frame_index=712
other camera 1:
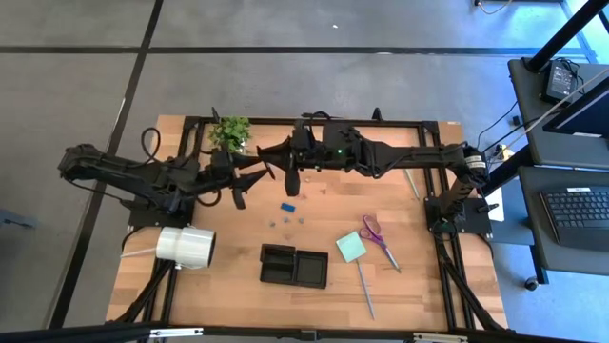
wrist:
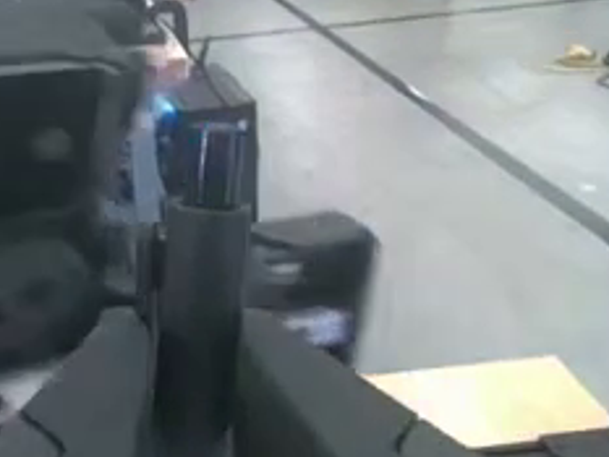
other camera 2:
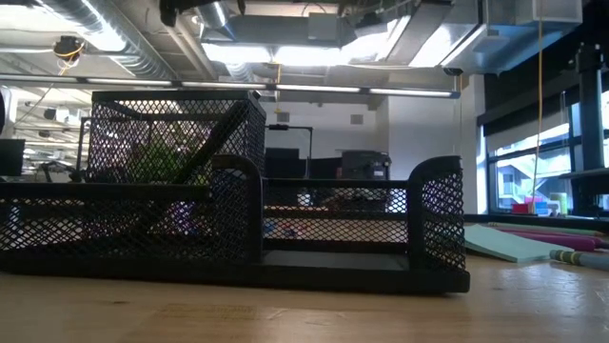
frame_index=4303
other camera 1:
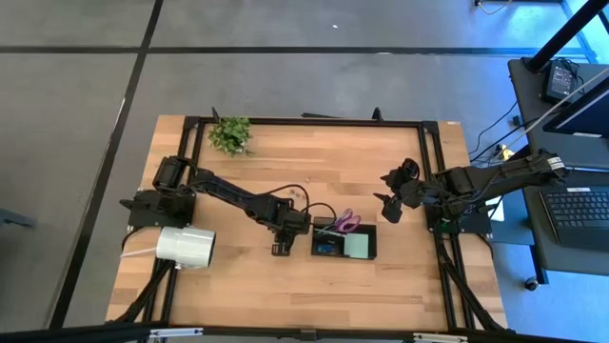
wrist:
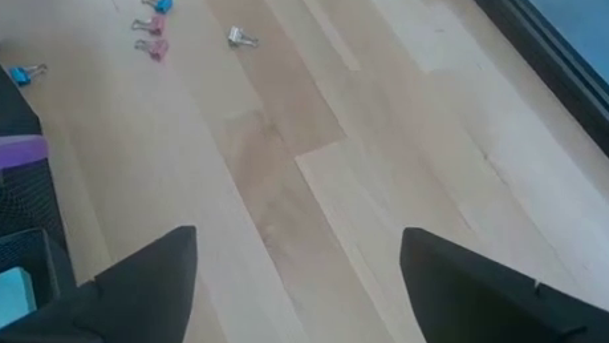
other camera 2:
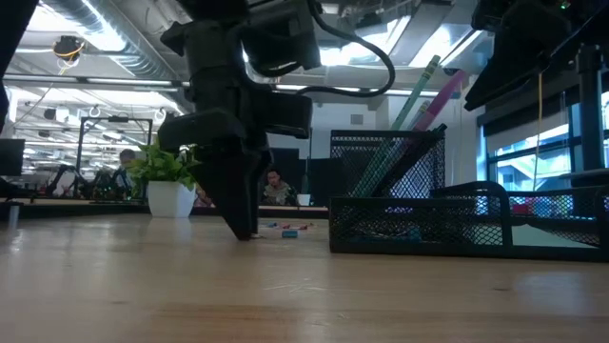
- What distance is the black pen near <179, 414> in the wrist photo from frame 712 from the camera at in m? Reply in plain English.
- 0.09 m or so.
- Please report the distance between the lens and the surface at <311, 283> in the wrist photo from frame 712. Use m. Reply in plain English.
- It's 0.23 m away.
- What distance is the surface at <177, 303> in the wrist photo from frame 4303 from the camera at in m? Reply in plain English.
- 0.09 m from the camera.
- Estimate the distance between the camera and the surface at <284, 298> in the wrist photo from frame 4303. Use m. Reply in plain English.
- Close to 0.27 m.
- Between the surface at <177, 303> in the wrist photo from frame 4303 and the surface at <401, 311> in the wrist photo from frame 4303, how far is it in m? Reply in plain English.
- Around 0.22 m.
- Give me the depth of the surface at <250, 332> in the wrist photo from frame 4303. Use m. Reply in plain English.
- Somewhere near 0.25 m.
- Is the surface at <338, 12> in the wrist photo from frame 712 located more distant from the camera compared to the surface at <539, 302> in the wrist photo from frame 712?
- Yes
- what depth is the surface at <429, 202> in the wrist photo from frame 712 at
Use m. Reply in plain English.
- It's roughly 3.04 m from the lens.
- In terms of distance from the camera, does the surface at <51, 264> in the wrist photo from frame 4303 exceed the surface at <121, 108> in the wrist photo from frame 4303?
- No
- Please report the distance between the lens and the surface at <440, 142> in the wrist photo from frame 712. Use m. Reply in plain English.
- I'd say 3.54 m.
